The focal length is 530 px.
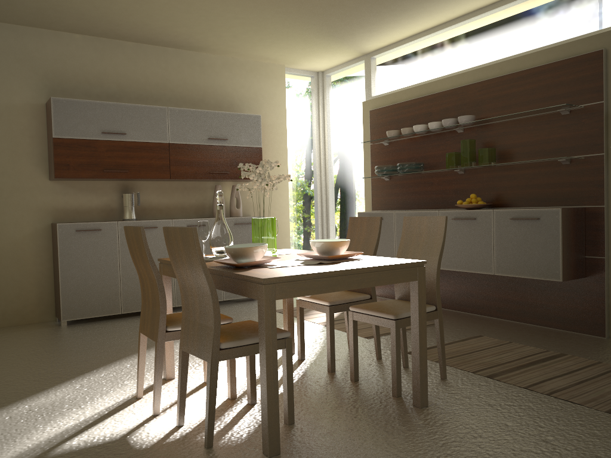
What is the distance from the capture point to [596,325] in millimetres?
4220

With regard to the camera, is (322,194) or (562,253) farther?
(322,194)

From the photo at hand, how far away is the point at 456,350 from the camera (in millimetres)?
3933

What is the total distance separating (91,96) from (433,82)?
363 cm

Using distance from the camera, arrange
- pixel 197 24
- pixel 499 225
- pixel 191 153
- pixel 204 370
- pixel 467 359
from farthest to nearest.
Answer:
pixel 191 153 → pixel 197 24 → pixel 499 225 → pixel 467 359 → pixel 204 370

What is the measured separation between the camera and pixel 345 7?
16.5 ft

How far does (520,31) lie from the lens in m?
4.84

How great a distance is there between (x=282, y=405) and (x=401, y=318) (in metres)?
0.83

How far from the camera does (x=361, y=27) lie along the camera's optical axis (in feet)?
18.4

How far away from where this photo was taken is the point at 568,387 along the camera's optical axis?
3.08 meters

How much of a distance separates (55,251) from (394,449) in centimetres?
421

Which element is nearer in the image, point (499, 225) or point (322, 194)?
point (499, 225)

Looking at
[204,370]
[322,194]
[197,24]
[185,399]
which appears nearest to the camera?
[185,399]

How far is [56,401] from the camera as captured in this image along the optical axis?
311 centimetres

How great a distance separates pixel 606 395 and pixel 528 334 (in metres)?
1.44

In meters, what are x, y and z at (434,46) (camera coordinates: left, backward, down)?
(-1.39, -5.70, -1.96)

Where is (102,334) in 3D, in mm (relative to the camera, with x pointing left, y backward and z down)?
(1852, -4822, 960)

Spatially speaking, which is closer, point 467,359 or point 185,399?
point 185,399

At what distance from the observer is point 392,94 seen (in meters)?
6.10

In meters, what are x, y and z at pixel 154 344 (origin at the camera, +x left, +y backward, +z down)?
(1.25, -4.37, 0.96)

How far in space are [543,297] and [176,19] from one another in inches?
170

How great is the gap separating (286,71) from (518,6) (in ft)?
10.4

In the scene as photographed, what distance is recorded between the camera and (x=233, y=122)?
6.20m
